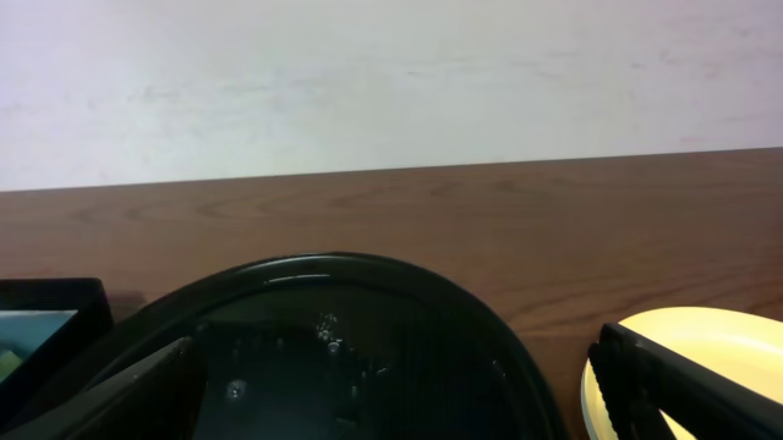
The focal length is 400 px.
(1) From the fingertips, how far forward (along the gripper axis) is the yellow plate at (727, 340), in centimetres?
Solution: 14.1 cm
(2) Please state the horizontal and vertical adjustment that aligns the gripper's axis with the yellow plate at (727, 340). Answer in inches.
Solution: Right by 9.2 in, down by 4.6 in
